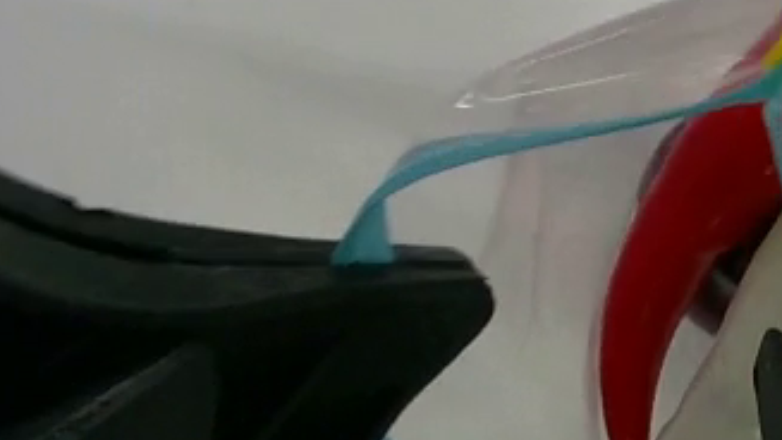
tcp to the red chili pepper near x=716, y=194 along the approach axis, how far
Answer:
0.049m.
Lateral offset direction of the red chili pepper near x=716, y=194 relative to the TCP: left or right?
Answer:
Right.
